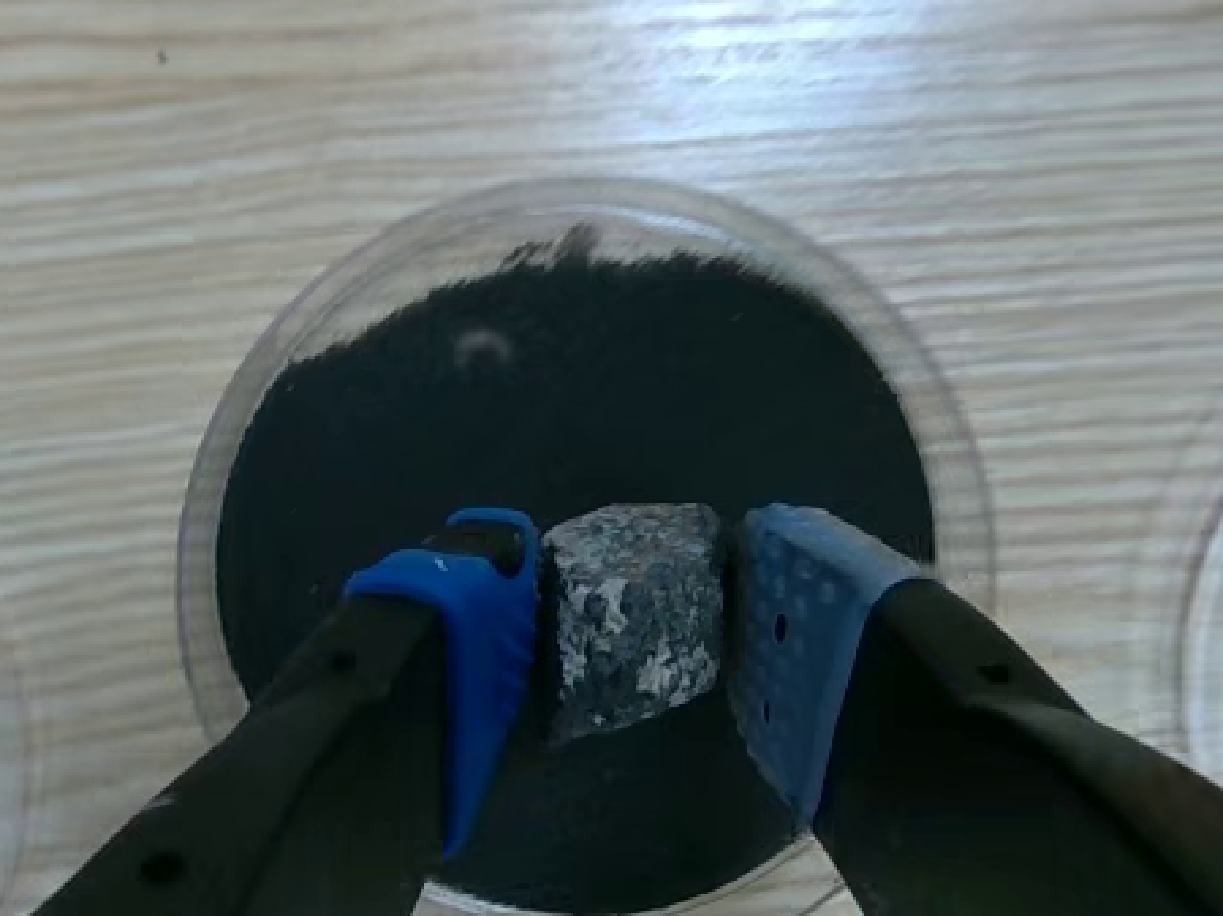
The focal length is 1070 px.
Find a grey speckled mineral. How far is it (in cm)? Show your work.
Location: (631, 610)
Opposite edges: (547, 625), (720, 619)
Size in pixels = √((720 - 547)² + (625 - 619)²) = 173 px
Real size ≈ 2.3 cm
Depth = focal length · real size / size in pixels = 1070 · 2.3 / 173 = 14.2 cm
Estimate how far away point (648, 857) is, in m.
0.134
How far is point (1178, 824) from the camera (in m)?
0.078
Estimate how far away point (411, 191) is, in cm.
12.2
